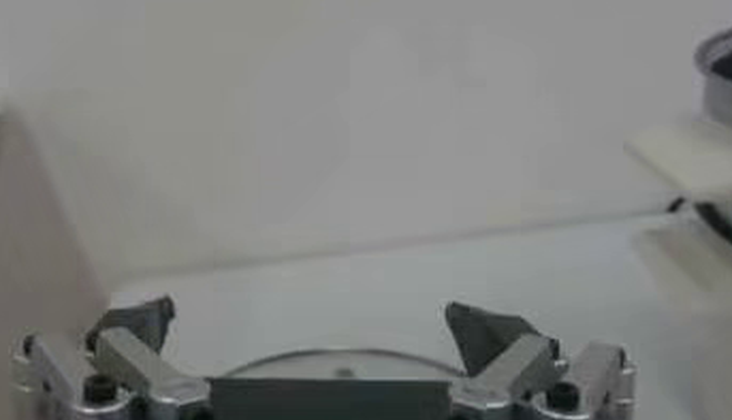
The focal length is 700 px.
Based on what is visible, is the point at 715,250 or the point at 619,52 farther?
the point at 619,52

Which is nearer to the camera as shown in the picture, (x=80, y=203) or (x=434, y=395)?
(x=434, y=395)

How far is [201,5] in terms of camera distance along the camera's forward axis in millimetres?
610

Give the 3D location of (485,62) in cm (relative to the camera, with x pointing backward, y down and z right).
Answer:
(-64.2, -13.4, 10.6)

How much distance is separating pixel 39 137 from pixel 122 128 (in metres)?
0.09

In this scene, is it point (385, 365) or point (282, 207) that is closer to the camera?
point (385, 365)

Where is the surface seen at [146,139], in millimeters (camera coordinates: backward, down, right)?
(-658, -68, -213)

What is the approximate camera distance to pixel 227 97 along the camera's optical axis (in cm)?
64.5

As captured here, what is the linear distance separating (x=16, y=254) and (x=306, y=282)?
31.0 cm

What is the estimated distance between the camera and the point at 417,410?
16.4 cm

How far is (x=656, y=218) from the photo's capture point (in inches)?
27.15

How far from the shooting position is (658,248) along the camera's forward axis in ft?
1.28

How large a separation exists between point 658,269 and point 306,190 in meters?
0.37

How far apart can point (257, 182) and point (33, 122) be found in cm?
22.7

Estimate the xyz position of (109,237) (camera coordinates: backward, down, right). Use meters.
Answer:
(-0.695, 0.028, -0.261)

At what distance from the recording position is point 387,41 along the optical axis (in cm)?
63.1

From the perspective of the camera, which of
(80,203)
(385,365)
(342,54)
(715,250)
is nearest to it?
(715,250)

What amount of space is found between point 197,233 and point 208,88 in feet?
0.49

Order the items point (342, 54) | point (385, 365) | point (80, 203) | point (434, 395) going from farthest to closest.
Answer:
point (80, 203), point (342, 54), point (385, 365), point (434, 395)

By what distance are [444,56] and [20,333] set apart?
53.0cm

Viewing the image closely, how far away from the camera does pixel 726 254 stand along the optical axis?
0.35m

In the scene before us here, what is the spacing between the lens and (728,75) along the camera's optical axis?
0.39m

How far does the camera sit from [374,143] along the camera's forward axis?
0.67 m
